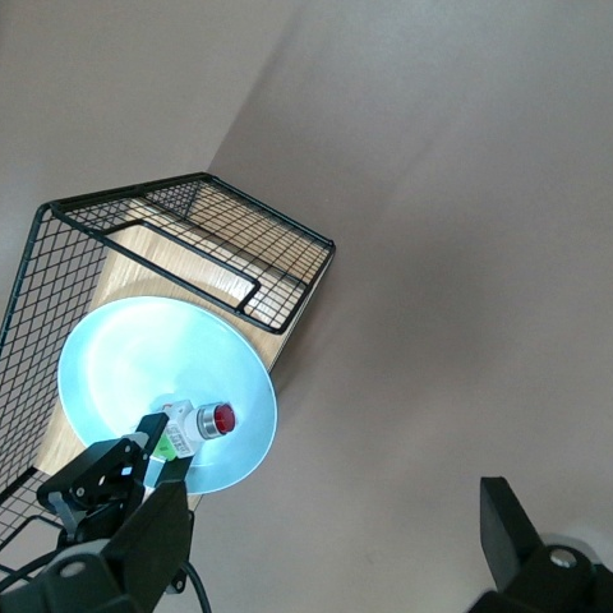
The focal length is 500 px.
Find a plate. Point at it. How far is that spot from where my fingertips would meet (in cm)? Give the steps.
Where the fingertips would meet: at (334, 488), depth ≈ 16.4 cm
Plate: at (147, 351), depth ≈ 40.2 cm
Ahead = object depth - fingertip depth = 40.2 - 16.4 = 23.8 cm
Right of the fingertips ≈ -16.9 cm
Down from the fingertips ≈ -2.4 cm
Straight-line distance = √(ahead² + right² + down²) = √(23.8² + (-16.9)² + (-2.4)²) = 29.3 cm
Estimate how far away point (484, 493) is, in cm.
13.9
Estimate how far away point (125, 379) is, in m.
0.41
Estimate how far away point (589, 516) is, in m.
0.63
